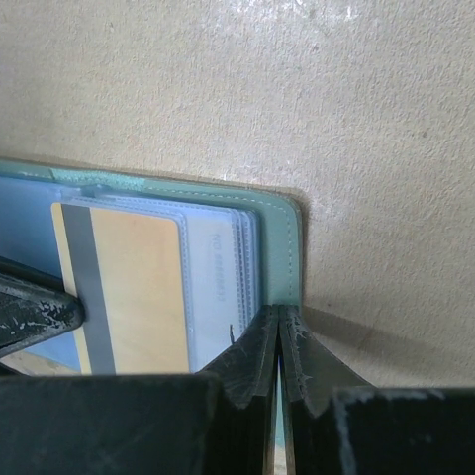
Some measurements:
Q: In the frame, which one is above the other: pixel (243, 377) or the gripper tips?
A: The gripper tips
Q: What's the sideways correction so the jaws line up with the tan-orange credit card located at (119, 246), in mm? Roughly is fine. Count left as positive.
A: 59
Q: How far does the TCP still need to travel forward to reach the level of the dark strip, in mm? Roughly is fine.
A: 33
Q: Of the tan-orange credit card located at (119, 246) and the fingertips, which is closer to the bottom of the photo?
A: The fingertips
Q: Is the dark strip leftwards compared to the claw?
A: Yes
